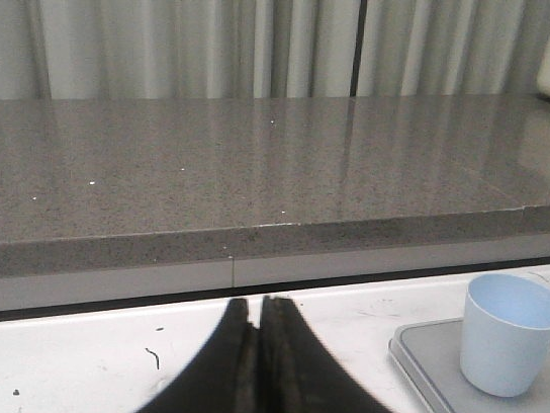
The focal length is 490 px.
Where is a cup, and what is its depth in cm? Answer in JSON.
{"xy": [511, 335], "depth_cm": 37.9}
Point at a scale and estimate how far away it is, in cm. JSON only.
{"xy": [445, 390], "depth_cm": 42.4}
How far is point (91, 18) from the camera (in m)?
1.061
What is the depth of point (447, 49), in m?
1.231
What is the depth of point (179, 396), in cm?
7.6
